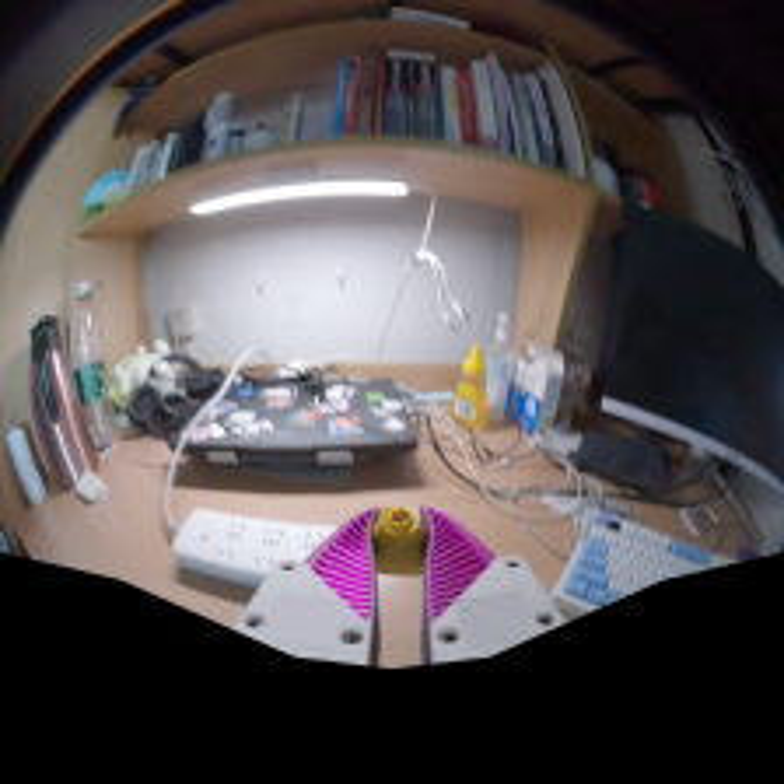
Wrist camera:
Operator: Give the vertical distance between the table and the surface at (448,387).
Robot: 1.0 in
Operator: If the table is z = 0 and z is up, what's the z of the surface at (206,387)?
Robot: 2.4 in
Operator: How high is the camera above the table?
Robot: 10.2 in
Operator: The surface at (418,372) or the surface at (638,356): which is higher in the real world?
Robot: the surface at (638,356)
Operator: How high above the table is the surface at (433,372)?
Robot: 2.4 in
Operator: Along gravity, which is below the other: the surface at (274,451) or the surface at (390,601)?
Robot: the surface at (390,601)
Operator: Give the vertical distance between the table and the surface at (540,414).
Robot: 1.8 in
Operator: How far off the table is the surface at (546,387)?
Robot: 3.9 in
